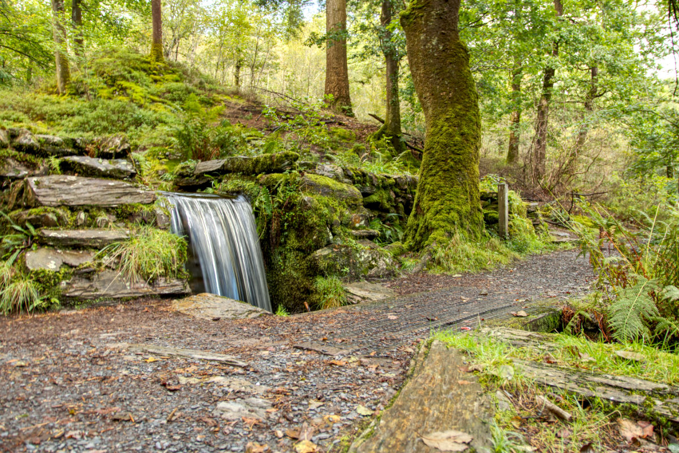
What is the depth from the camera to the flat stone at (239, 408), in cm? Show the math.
Edges: (214, 409), (272, 409)
Physical size parallel to the image plane ≈ 26.7 cm
Apparent size = 272 - 214 = 58 px
Focal length ≈ 380 px
Depth = focal length × physical size / apparent size = 380 × 26.7 / 58 = 174.9 cm
